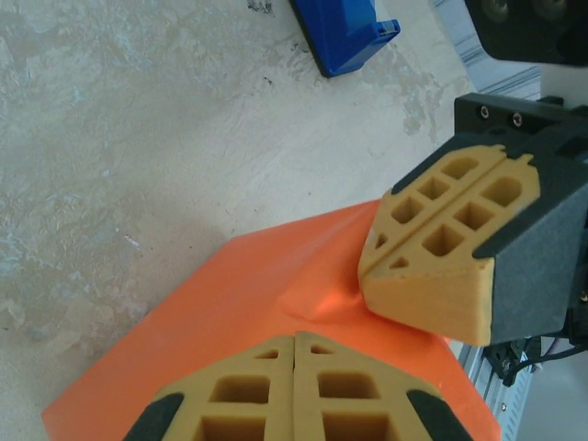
Which of pixel 496,231 or the blue tape dispenser at 344,32 is the shorter distance from the camera? Use a full sentence. Of the two, pixel 496,231 and the blue tape dispenser at 344,32, the one nearest the camera is pixel 496,231.
Which of pixel 29,200 or pixel 186,115 is the shorter distance from the camera? Use a full sentence. Of the two, pixel 29,200 and pixel 186,115, the one nearest the camera is pixel 29,200.
Which of pixel 386,73 or pixel 89,18 is the shorter distance from the camera? Use a full sentence. Of the two, pixel 386,73 and pixel 89,18, the one nearest the camera is pixel 89,18.
Depth estimate for pixel 80,167, please. I need it in m. Tell me briefly. Pixel 80,167 has a depth from the camera of 0.219 m.
What's the depth to pixel 73,123 in m? Use a full sentence. As far as I can tell, pixel 73,123 is 0.221 m from the camera.
